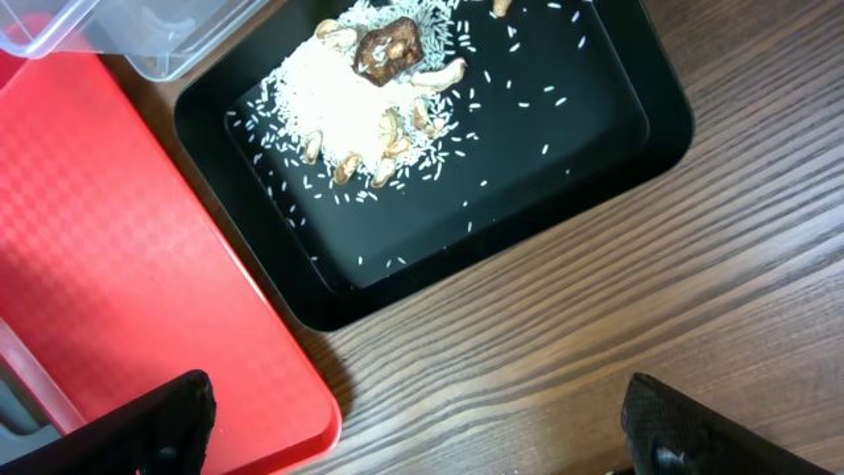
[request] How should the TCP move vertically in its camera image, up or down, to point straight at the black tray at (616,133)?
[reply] Nudge it up.
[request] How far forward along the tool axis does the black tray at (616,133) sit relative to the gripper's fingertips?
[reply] Around 190 mm forward.
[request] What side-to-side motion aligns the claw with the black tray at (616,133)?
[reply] 119 mm to the right, roughly.
